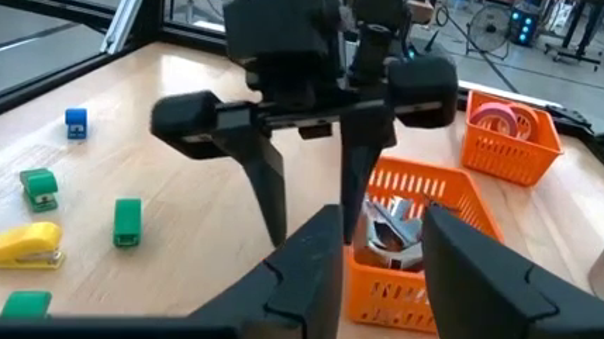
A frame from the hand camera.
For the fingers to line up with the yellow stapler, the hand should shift twenty centimetres left.
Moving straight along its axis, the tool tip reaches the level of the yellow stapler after fourteen centimetres.
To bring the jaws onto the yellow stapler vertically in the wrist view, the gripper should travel nine centimetres down.
